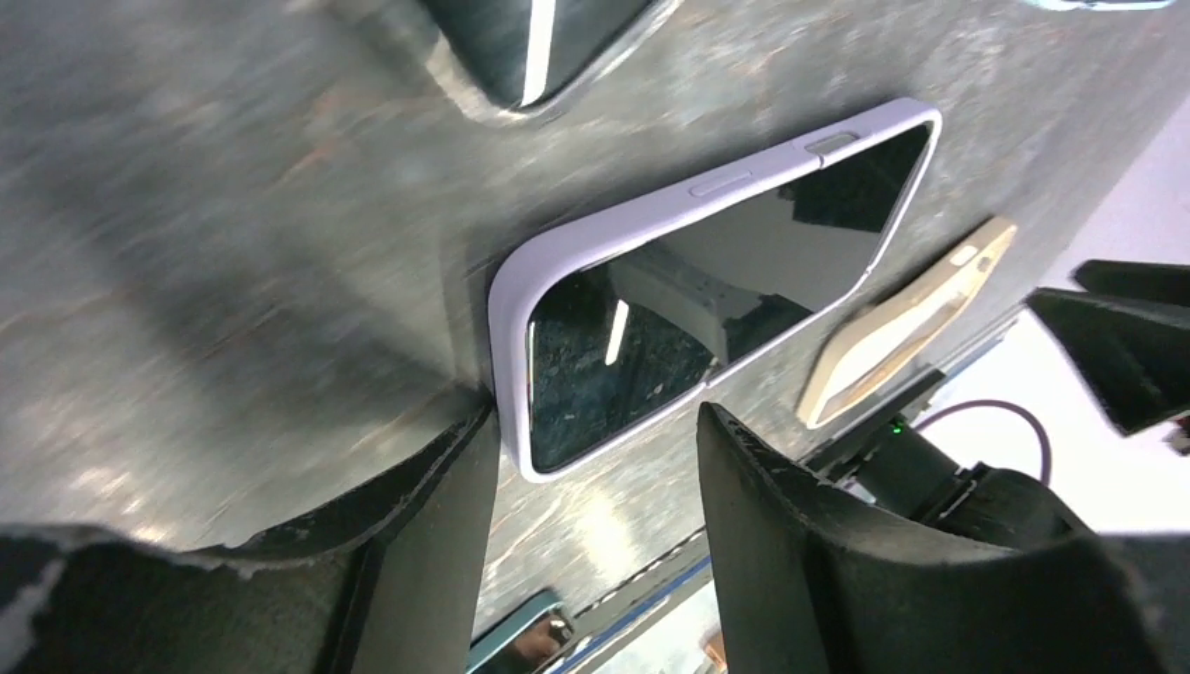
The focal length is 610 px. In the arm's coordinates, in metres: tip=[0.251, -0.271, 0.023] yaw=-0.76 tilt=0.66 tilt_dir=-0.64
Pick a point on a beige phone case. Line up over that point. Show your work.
Beige phone case: at (869, 350)
Spot straight below the gripper: (585, 402)
Gap right in the image ≈ 0.178 m
Gap up in the image ≈ -0.103 m (as if seen from straight overhead; perspective puts the point's pixel above the landing spot)
Image right, in the arm's axes = (cos(yaw), sin(yaw)) = (cos(-0.76), sin(-0.76)) = (0.725, -0.689)
Image up, in the arm's axes = (-sin(yaw), cos(yaw)) = (0.689, 0.725)
Move = gap right × image right + gap up × image up = 0.178 × (0.725, -0.689) + (-0.103) × (0.689, 0.725) = (0.058, -0.197) m
Goal = tip + move = (0.251, -0.271) + (0.058, -0.197) = (0.309, -0.468) m
Length of the move = √(0.058² + (-0.197)²) = 0.205 m
Lined up already (within 0.02 m)? 0.205 ≥ 0.02, so no
